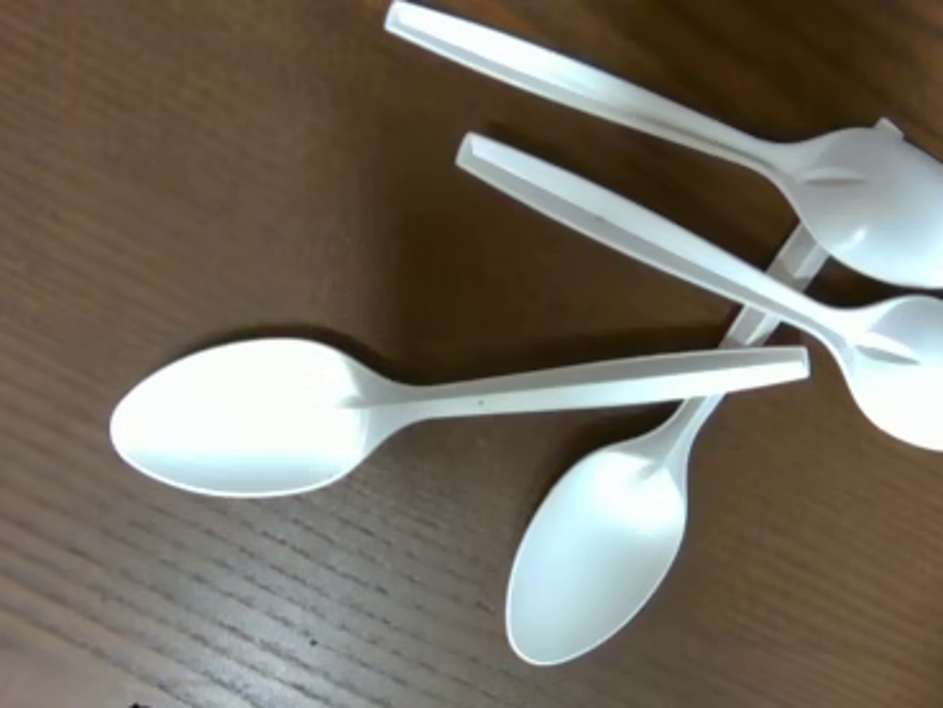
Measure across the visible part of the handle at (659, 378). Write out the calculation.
Physical size ≈ 9.9 cm
Opposite edges: (412, 401), (806, 365)
Size in pixels = √((806 - 412)² + (401 - 365)²) = 396 px
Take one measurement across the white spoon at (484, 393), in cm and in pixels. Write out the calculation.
Physical size ≈ 16.9 cm
Opposite edges: (113, 435), (807, 358)
Size in pixels = √((807 - 113)² + (435 - 358)²) = 698 px
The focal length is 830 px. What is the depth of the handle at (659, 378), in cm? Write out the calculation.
Depth = focal length · physical size / size in pixels = 830 · 9.9 / 396 = 20.8 cm
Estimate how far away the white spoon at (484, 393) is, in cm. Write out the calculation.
Depth = focal length · physical size / size in pixels = 830 · 16.9 / 698 = 20.1 cm
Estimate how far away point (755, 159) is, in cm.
21.0
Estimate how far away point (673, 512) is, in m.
0.214
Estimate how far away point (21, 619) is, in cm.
20.6
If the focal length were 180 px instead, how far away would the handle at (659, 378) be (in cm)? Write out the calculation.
Depth = focal length · physical size / size in pixels = 180 · 9.9 / 396 = 4.5 cm
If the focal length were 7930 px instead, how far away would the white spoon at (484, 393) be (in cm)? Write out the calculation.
Depth = focal length · physical size / size in pixels = 7930 · 16.9 / 698 = 192.0 cm
